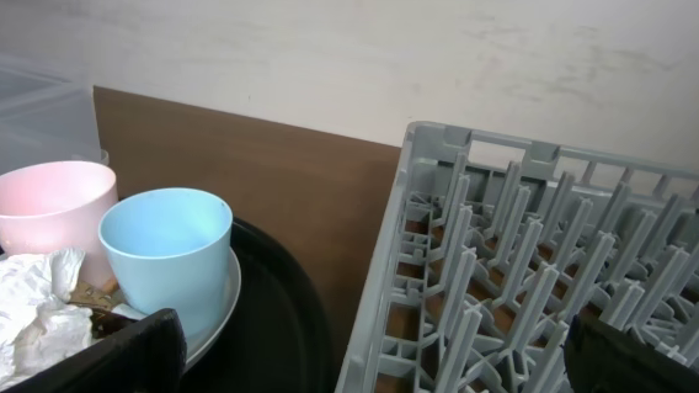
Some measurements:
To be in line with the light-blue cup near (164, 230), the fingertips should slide six inches left.
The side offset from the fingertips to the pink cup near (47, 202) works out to ten inches left.
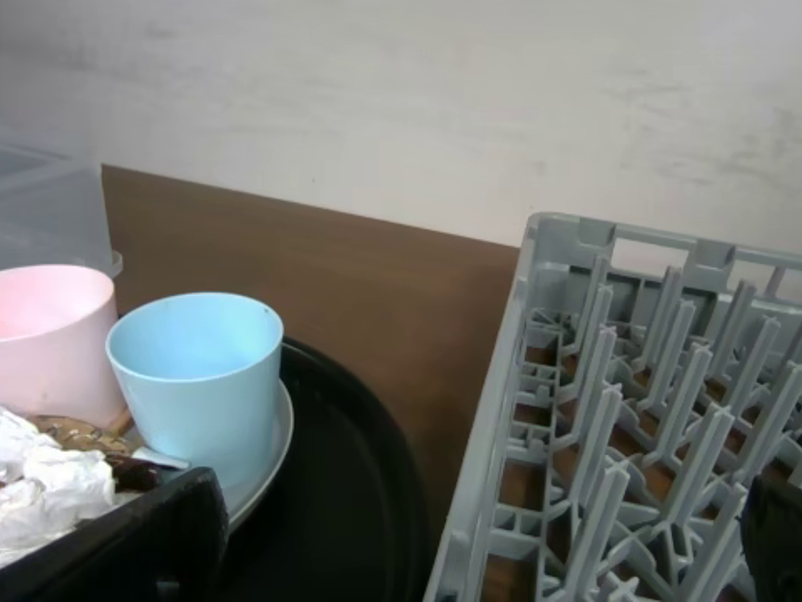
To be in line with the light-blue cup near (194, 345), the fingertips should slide six inches left.
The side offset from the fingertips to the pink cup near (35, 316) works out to ten inches left.
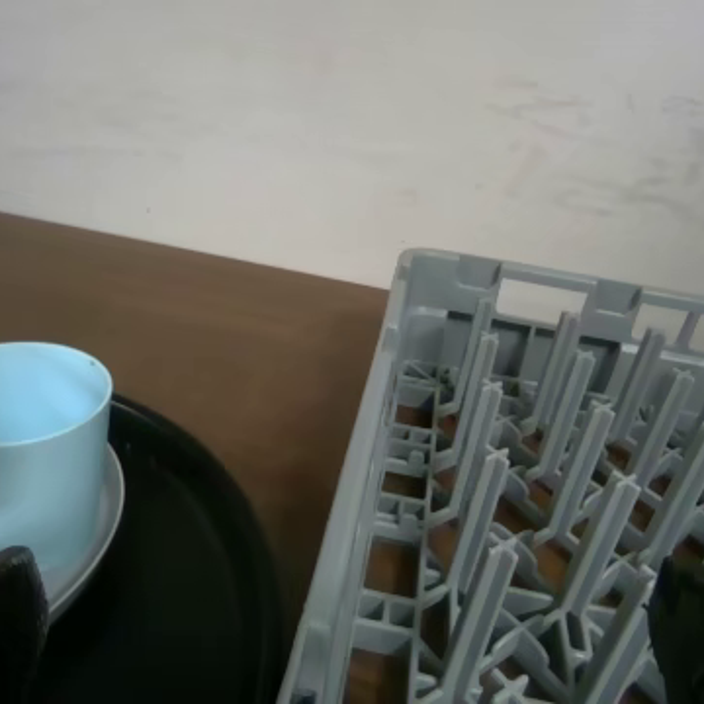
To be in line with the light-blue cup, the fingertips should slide six inches left.
